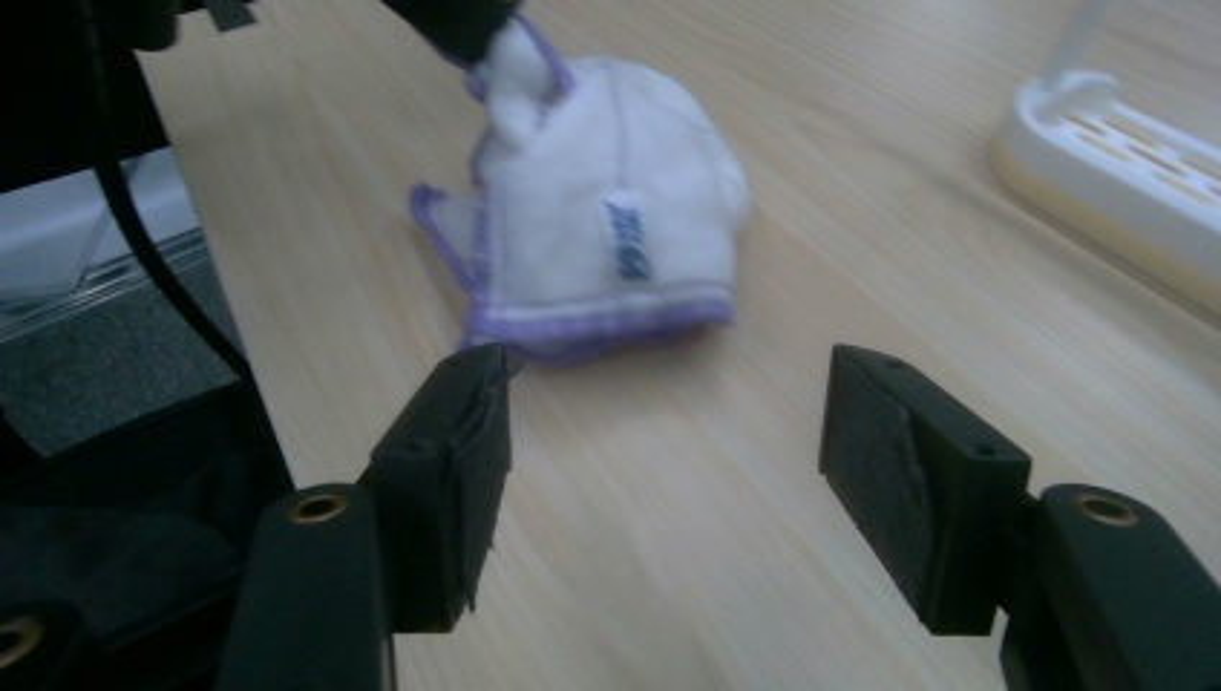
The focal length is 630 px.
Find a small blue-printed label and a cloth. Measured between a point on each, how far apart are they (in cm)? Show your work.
Small blue-printed label: pixel (620, 202), depth ≈ 17.9 cm
Cloth: pixel (583, 240), depth ≈ 17.7 cm
Gap in the image plane ≈ 1.5 cm
Depth gap = 17.9 - 17.7 = 0.2 cm
Distance = √(gap in the image plane² + depth gap²) = √(1.5² + 0.2²) = 1.5 cm
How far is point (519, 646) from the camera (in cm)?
15.1
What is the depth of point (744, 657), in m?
0.15
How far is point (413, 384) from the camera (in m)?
0.20
